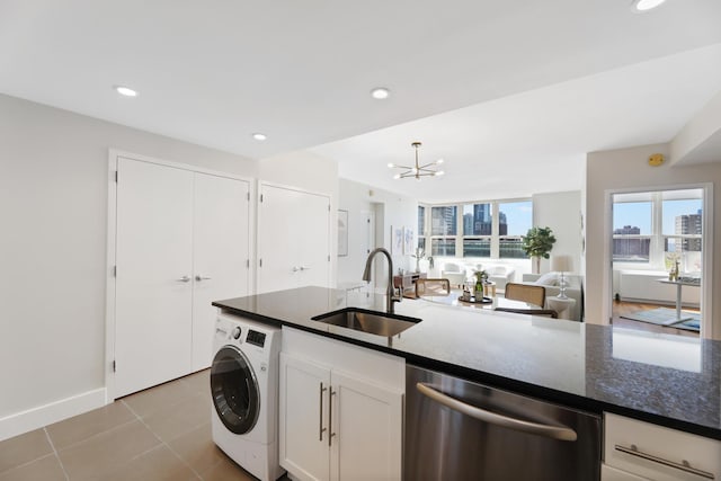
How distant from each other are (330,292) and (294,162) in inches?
82.6

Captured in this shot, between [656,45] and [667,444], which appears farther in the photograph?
[656,45]

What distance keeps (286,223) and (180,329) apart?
5.23 ft

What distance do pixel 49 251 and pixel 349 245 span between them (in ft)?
13.9

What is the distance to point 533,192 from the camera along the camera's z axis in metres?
7.14

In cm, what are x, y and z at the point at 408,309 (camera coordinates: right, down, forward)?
(29, 42, 178)

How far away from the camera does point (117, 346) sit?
2.37m

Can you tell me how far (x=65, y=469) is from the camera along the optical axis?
5.43 feet

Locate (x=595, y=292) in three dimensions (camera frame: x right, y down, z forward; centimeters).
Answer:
(300, 66, 370)

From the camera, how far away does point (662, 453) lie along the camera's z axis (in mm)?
716

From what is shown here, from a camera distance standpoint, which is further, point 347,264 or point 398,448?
point 347,264

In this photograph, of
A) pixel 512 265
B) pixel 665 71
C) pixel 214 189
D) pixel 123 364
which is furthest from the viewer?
pixel 512 265

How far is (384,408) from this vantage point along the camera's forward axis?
3.79ft

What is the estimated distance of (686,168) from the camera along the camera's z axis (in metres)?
3.29

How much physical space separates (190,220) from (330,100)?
1.82m

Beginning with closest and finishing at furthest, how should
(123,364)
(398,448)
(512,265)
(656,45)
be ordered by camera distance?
1. (398,448)
2. (656,45)
3. (123,364)
4. (512,265)

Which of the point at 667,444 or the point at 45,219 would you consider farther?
the point at 45,219

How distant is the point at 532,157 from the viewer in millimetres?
4129

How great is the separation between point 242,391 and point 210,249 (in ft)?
5.72

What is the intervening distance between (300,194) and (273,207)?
46 centimetres

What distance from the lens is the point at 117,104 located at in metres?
2.04

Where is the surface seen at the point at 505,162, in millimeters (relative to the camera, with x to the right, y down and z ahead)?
(2213, -1188, 4426)

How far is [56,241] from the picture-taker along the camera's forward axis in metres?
2.10
